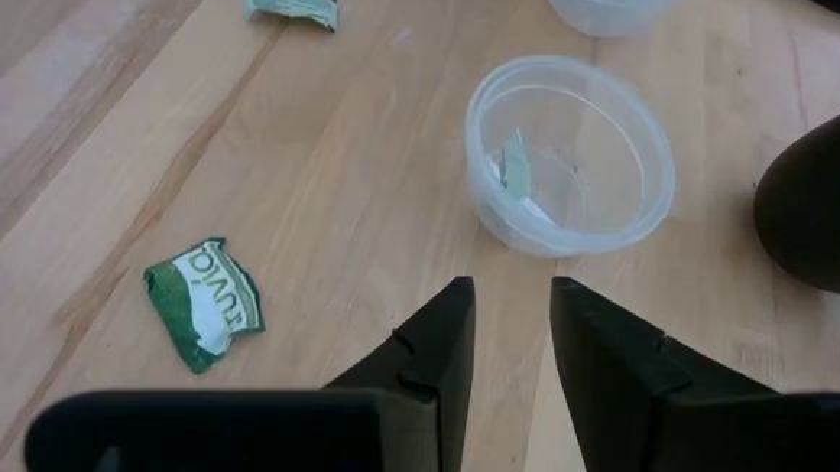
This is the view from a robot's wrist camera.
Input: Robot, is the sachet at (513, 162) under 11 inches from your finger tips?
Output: yes
